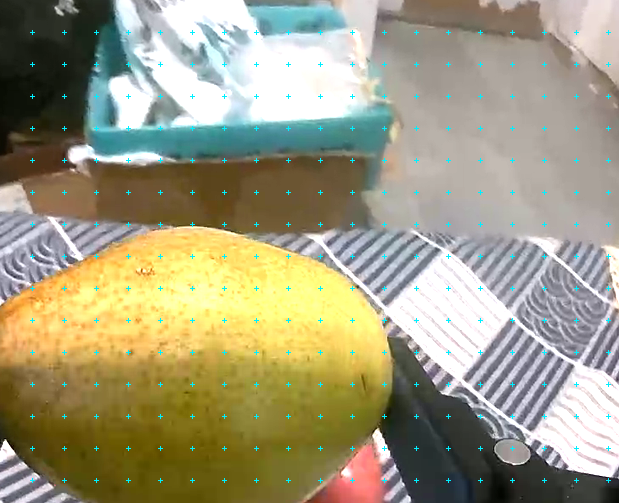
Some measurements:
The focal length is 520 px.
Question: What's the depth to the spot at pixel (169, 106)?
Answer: Around 59.7 centimetres

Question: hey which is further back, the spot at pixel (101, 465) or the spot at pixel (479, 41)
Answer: The spot at pixel (479, 41)

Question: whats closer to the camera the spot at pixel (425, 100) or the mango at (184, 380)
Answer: The mango at (184, 380)

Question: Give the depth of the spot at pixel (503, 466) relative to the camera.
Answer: Around 7.8 centimetres

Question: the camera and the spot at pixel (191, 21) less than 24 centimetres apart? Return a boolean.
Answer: False

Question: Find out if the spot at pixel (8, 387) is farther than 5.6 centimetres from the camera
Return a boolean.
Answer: True

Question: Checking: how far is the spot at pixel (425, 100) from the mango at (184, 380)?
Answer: Around 134.1 centimetres

